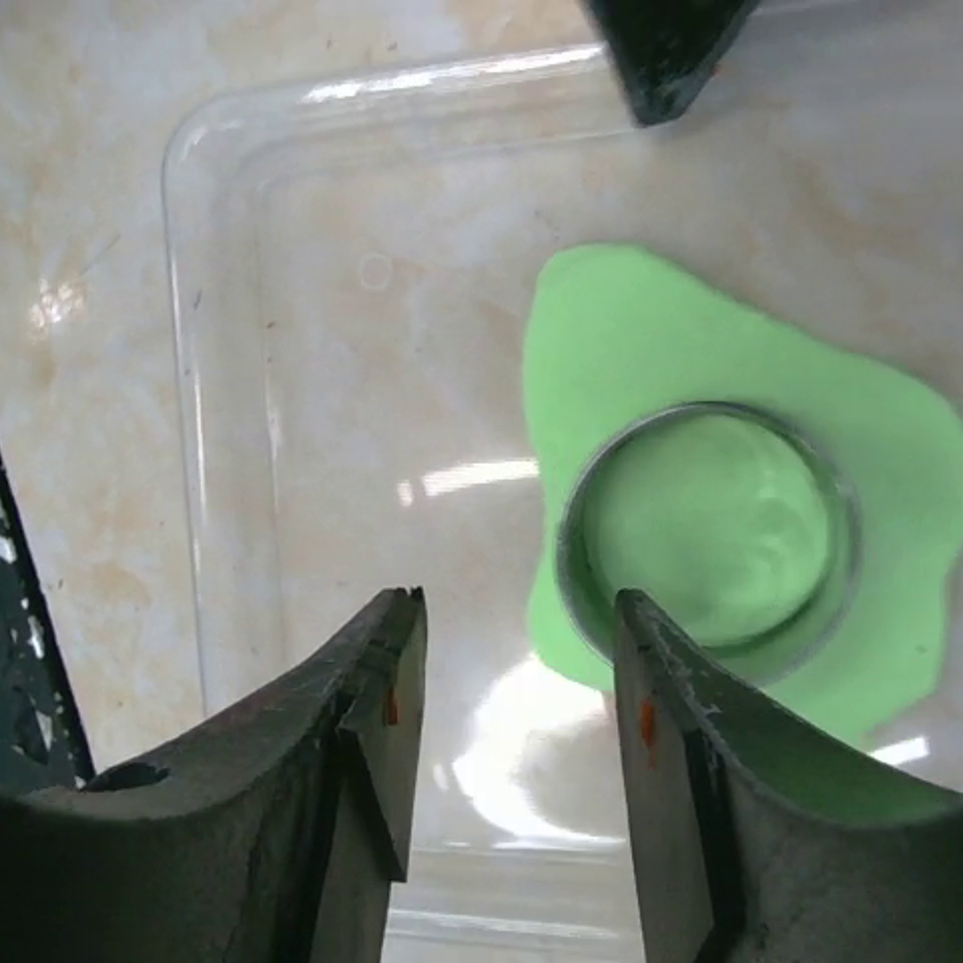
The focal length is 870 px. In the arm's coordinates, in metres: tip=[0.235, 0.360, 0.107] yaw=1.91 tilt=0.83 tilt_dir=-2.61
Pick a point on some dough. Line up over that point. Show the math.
Dough: pixel (630, 332)
Where the gripper would land: (594, 542)
Error right in the picture ≈ 0.010 m
Error up in the picture ≈ 0.058 m
Picture right, in the arm's axes = (cos(yaw), sin(yaw)) = (cos(1.91), sin(1.91)) = (-0.333, 0.943)
Picture up, in the arm's axes = (-sin(yaw), cos(yaw)) = (-0.943, -0.333)
Move = error right × picture right + error up × picture up = 0.010 × (-0.333, 0.943) + 0.058 × (-0.943, -0.333) = (-0.058, -0.010) m
Target = tip + move = (0.235, 0.360) + (-0.058, -0.010) = (0.177, 0.350) m
Length of the move = √((-0.058)² + (-0.010)²) = 0.059 m
Lined up before moving (within 0.02 m)? 0.059 ≥ 0.02, so no
